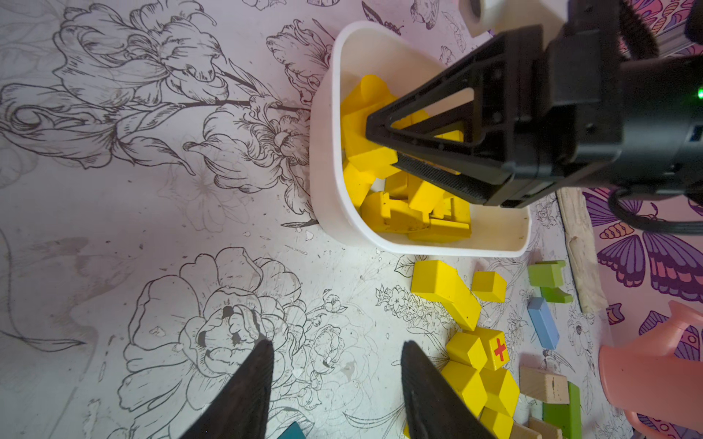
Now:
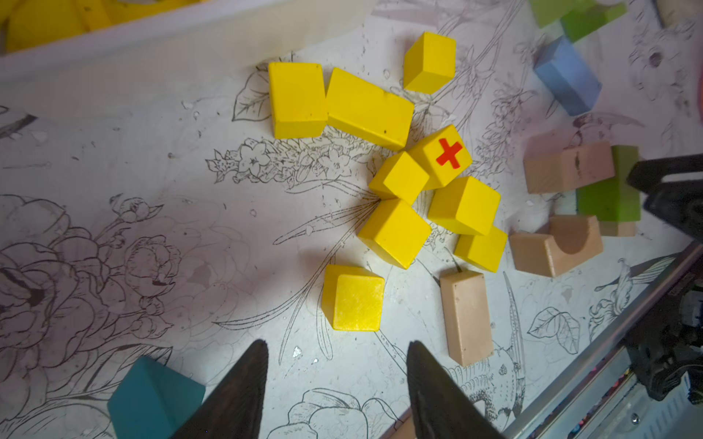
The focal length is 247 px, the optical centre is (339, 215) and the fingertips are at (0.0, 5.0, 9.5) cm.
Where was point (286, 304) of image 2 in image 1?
[386, 418]
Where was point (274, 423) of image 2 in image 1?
out of view
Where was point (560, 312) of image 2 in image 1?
out of view
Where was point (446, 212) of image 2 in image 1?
[491, 389]
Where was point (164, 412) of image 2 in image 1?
out of view
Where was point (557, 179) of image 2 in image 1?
[542, 392]
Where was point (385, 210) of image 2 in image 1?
[463, 372]
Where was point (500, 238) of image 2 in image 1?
[510, 422]
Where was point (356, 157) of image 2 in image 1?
[443, 323]
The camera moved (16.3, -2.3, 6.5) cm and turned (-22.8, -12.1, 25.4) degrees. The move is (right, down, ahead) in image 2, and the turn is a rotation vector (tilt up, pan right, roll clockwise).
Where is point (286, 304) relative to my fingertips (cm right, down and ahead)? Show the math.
In image 1: (386, 418)
Lens distortion: small
Without the rotation = (386, 418) rotated by (22.8, 12.1, -25.4) degrees = (484, 258)
Disparity in x = 484 - 286 = 198 px
Pixels from centre = 484 - 339 = 145 px
Depth = (focal length · move right - pixels from centre · move ahead) / disparity = (247 · 16.3 - 145 · 6.5) / 198 = (4026.1 - 942.5) / 198 = 3083.6 / 198 = 15.6 cm
Right of the camera ≈ -3.3 cm
Down from the camera ≈ 5.2 cm
Offset = (right, down, depth) - fingertips = (-3.3, 5.2, 15.6) - (0.0, 5.0, 9.5) = (-3.3, 0.2, 6.1) cm
Between the fingers? no
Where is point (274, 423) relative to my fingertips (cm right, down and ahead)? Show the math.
In image 1: out of view, so can't triangulate
Depth ≈ 15.8 cm
Right of the camera ≈ -4.2 cm
Down from the camera ≈ 12.5 cm
Offset = (right, down, depth) - fingertips = (-4.2, 12.5, 15.8) - (0.0, 5.0, 9.5) = (-4.2, 7.5, 6.3) cm
Between the fingers? no
